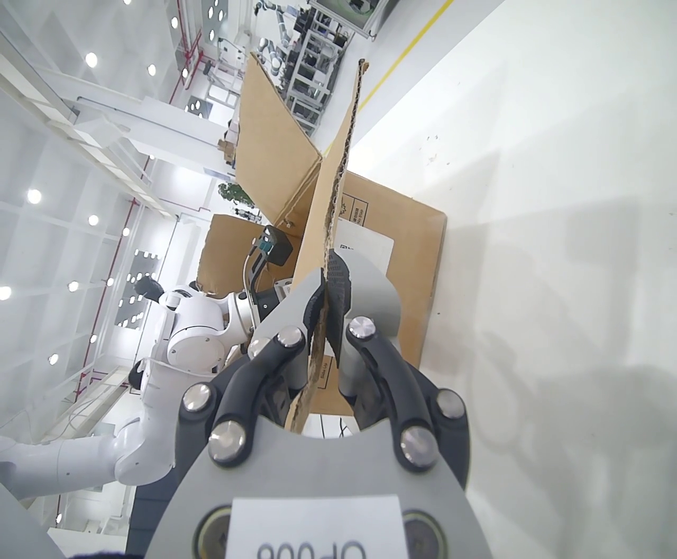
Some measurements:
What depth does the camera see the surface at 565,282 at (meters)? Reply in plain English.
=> In camera coordinates, the surface at 565,282 has a depth of 0.167 metres.
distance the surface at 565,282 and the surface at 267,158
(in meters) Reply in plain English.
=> The surface at 565,282 and the surface at 267,158 are 0.351 metres apart.
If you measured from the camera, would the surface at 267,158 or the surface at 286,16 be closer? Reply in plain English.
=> Measured from the camera, the closer of the surface at 267,158 and the surface at 286,16 is the surface at 267,158.
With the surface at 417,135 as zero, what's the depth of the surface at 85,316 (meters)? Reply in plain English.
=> The distance from the camera to the surface at 85,316 minus the distance to the surface at 417,135 comes out to 6.629 metres.
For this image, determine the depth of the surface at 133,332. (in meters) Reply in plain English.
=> In camera coordinates, the surface at 133,332 has a depth of 7.559 metres.
